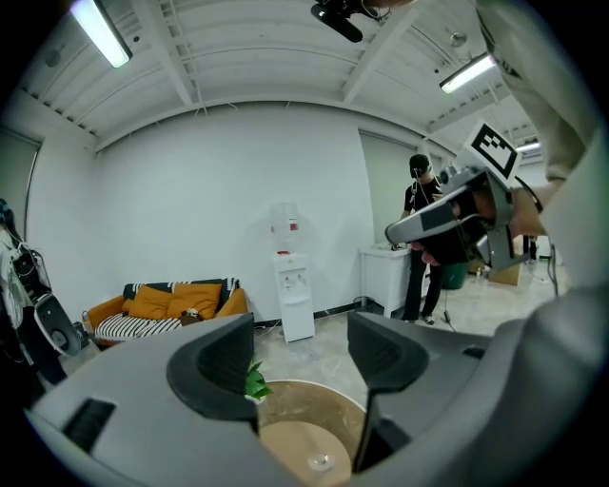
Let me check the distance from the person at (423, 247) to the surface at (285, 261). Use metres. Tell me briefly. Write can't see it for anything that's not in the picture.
Roughly 1.14 metres.
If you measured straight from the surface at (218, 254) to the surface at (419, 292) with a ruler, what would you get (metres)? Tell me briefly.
It comes to 2.20 metres.
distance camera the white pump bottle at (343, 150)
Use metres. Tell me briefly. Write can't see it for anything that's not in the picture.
can't see it
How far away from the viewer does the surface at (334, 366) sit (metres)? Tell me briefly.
It's 0.95 metres away.
